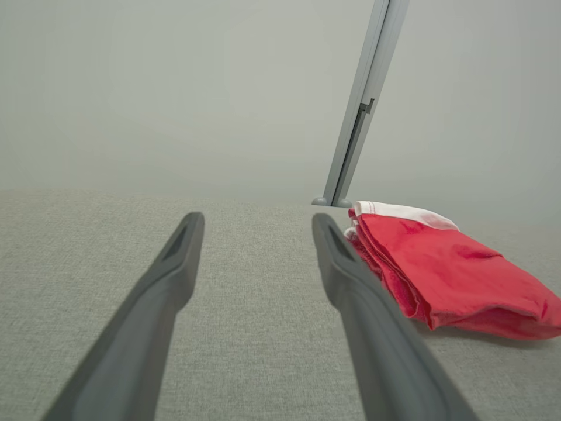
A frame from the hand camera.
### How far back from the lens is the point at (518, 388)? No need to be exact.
22 centimeters

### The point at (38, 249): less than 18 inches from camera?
yes

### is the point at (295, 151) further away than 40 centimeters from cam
yes

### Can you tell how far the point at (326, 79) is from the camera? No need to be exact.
62 centimeters

